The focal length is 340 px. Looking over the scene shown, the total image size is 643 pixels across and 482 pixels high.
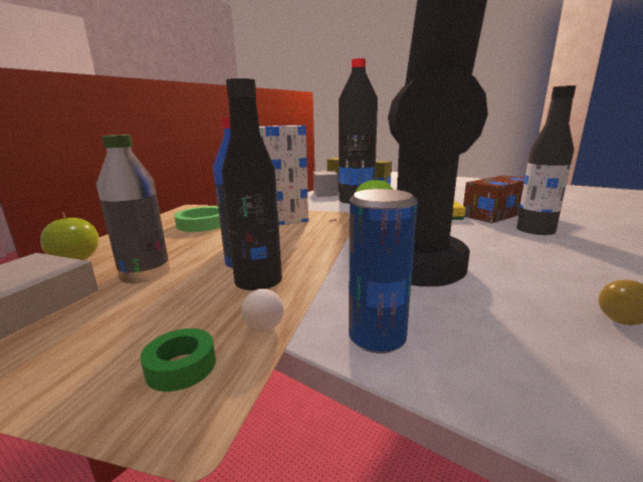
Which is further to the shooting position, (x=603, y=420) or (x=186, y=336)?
(x=186, y=336)

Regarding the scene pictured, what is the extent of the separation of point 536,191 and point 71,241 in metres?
0.706

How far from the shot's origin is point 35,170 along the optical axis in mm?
706

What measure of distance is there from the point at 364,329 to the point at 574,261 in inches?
14.32

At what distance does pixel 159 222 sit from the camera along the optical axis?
43.9 cm

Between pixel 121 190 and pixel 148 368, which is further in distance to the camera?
pixel 121 190

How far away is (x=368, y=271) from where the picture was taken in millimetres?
269

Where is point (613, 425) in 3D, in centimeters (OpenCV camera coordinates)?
(19.0, 12.0, 22.4)

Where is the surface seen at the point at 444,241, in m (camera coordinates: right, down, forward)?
(0.150, 0.001, 0.419)

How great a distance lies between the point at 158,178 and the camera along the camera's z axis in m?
0.922

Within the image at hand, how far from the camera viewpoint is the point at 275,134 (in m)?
0.602

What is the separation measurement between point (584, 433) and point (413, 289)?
20.5 centimetres

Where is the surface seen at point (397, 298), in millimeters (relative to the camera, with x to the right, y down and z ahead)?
(61, 46, 276)

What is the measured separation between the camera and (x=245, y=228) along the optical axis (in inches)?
15.05

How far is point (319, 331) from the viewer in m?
0.328

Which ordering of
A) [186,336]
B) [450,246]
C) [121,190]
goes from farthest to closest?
[450,246] > [121,190] > [186,336]

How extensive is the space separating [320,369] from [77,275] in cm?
30.4

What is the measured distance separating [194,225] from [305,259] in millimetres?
251

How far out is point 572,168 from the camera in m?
1.392

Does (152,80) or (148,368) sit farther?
(152,80)

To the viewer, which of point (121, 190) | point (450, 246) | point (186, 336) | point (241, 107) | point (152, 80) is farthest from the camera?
point (152, 80)

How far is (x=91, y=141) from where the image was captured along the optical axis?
2.557 feet

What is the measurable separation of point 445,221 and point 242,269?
0.810 ft
